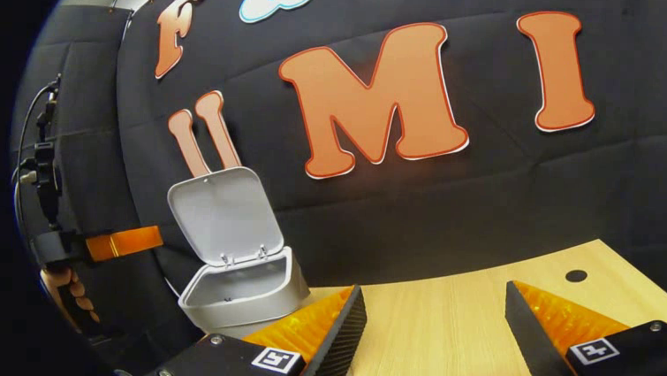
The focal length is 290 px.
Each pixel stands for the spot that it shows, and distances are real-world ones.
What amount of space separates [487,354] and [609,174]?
0.556 m

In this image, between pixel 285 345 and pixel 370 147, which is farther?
pixel 370 147

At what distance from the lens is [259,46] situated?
1.980 ft

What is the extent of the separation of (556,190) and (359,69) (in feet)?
1.782

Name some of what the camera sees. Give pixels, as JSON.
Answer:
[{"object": "open bin", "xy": [246, 295]}]

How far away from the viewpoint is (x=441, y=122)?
0.529 metres

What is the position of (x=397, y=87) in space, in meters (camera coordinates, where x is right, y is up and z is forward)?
(0.122, 0.231, 0.532)

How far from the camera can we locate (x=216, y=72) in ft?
2.127

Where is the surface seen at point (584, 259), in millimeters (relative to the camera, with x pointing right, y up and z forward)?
(567, -218, 457)

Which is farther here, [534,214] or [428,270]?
[428,270]

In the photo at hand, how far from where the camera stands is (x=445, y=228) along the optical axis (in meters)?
0.606

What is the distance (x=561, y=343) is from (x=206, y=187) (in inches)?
19.46

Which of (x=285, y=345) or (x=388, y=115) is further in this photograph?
(x=388, y=115)

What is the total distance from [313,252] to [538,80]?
71.8 cm

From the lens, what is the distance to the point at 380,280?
0.708 metres

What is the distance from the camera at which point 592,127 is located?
425mm

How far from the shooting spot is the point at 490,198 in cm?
55.2

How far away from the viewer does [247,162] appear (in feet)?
2.287
